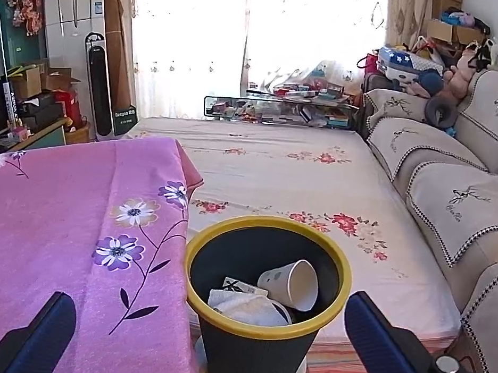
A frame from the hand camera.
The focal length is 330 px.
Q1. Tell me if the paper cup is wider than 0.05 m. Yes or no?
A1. Yes

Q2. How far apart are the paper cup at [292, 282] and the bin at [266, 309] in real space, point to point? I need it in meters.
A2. About 0.056 m

